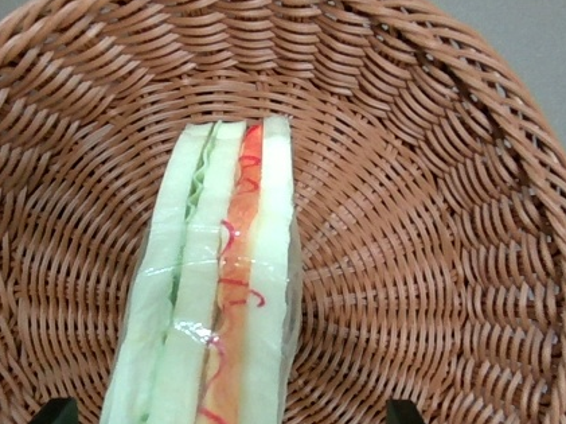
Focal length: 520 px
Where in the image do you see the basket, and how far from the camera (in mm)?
(448, 181), 238 mm
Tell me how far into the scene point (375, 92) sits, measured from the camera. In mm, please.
Estimated at 229 mm.
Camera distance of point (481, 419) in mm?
Roughly 230 mm.
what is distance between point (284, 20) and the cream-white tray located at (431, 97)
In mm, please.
I can't see the cream-white tray here.
